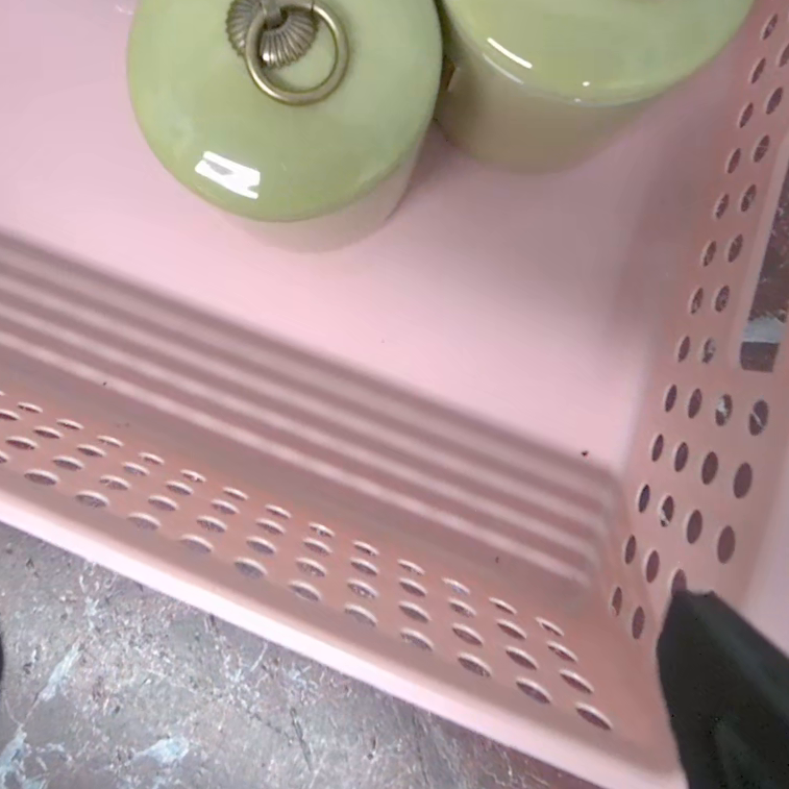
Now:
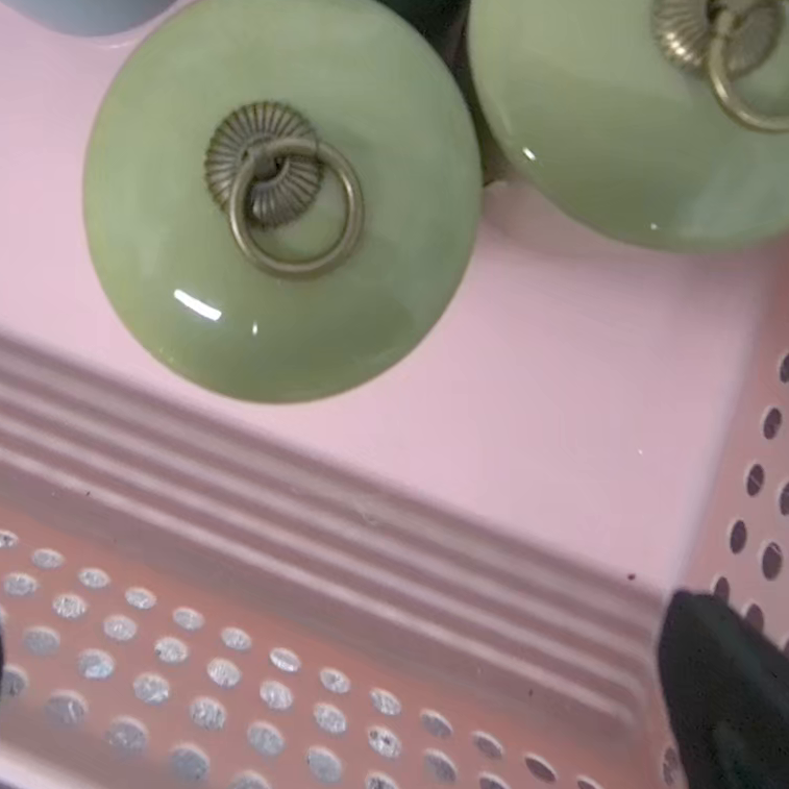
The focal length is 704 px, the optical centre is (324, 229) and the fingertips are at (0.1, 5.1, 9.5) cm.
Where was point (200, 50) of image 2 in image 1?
out of view
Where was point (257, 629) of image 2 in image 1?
[249, 491]
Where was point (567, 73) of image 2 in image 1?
out of view
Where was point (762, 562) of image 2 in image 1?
[688, 408]
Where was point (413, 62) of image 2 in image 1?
out of view
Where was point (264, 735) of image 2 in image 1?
[248, 568]
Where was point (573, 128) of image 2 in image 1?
[511, 0]
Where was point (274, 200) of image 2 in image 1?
[280, 47]
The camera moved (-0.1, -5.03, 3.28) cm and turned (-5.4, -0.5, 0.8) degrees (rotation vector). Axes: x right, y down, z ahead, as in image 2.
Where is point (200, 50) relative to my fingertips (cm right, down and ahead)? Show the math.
In image 1: out of view, so can't triangulate
Depth by eye ≈ 13.5 cm
Right of the camera ≈ -2.4 cm
Down from the camera ≈ -3.2 cm
From the fingertips = (right, down, depth) − fingertips = (-2.4, -3.2, 13.5) − (0.1, 5.1, 9.5) = (-2.5, -8.3, 4.0) cm
Between the fingers? no
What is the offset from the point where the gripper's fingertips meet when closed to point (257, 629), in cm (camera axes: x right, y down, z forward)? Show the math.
In image 1: (249, 491)
Lens distortion: small
Corrected for the turn = (249, 491) rotated by (5.4, 0.5, -0.8) degrees = (260, 419)
Shift in y = 419 − 629 = -210 px
Pixels from centre = 419 − 229 = 190 px
Depth = (focal length × move down − pixels from centre × move ahead) / shift = (704 × (-5.03) − 190 × 3.28) / (-210) = (-3541.12 − 623.2) / (-210) = -4164.32 / (-210) = 19.8 cm
Right of the camera ≈ -1.9 cm
Down from the camera ≈ 10.5 cm
From the fingertips = (right, down, depth) − fingertips = (-1.9, 10.5, 19.8) − (0.1, 5.1, 9.5) = (-2.0, 5.4, 10.3) cm
Between the fingers? no
